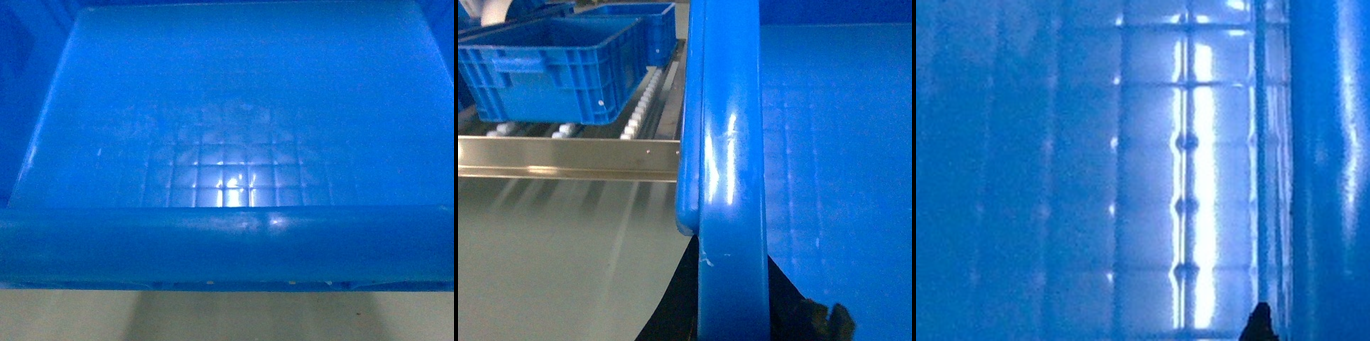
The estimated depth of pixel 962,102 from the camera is 9.6 inches.
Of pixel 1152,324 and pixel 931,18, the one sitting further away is pixel 931,18.
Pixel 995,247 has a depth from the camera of 9.0 inches.
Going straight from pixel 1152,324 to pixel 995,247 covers 2.1 inches.
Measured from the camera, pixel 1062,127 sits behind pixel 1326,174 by 6.6 inches.
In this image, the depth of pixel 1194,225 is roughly 8.8 inches.
